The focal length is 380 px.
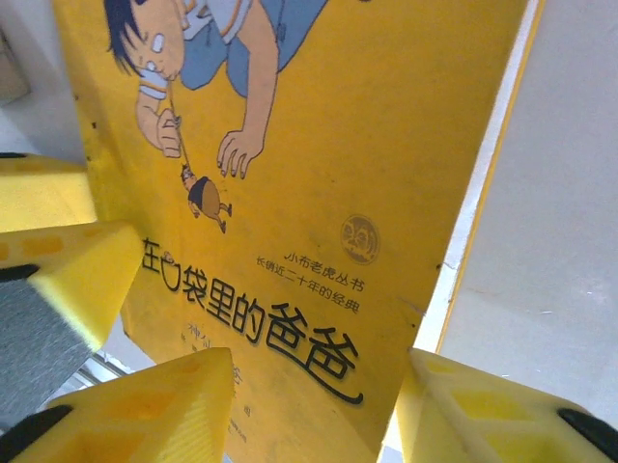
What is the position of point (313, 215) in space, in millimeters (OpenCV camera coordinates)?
(2, -3, 87)

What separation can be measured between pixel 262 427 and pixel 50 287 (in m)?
0.08

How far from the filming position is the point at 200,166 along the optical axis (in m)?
0.11

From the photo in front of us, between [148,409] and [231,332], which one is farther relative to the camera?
[231,332]

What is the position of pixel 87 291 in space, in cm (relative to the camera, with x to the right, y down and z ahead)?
(-6.4, 1.8, 11.0)

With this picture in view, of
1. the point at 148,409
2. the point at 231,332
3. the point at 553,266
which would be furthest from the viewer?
the point at 231,332

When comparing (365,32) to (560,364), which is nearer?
(365,32)

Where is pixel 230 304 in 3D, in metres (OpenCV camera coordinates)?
(-0.022, 0.022, 0.112)

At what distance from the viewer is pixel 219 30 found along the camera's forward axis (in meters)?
0.09

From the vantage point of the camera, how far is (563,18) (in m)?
0.07

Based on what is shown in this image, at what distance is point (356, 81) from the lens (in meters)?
0.07

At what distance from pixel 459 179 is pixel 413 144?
0.01m

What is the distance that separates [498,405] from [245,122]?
3.15 inches

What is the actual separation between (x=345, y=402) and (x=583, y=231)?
0.237 ft

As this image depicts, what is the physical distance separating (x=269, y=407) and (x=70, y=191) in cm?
11.8

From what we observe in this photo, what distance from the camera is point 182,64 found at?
10.0cm

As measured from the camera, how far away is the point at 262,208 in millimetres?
95

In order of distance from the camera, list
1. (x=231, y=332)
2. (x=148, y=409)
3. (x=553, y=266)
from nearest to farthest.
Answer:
(x=148, y=409) < (x=553, y=266) < (x=231, y=332)

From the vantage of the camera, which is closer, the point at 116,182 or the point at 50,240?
the point at 50,240

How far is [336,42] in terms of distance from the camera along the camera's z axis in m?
0.07

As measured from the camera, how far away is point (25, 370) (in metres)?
0.10

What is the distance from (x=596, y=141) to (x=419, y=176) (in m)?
0.04

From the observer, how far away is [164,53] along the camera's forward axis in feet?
0.34
